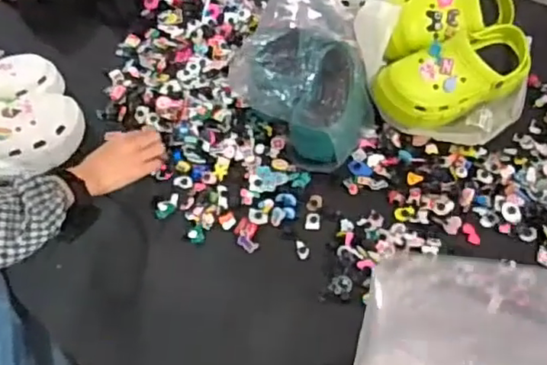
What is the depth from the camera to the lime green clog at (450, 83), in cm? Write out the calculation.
Edge pixels: (379, 111), (530, 41)
True size parallel to the image plane ≈ 26.2 cm
Size in the image = √((530 - 379)² + (111 - 41)²) = 166 px
Focal length ≈ 590 px
Depth = focal length · true size / size in the image = 590 · 26.2 / 166 = 93.1 cm
